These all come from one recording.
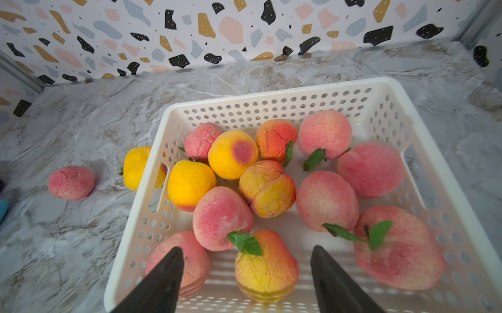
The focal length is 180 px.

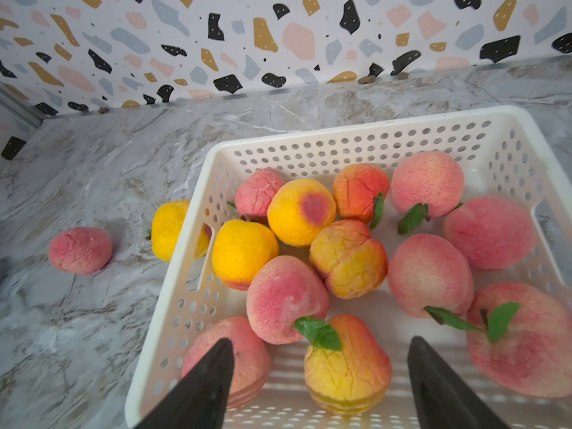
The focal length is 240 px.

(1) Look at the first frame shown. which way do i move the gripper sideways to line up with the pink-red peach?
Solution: right
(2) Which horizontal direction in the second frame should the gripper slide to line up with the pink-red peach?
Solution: right
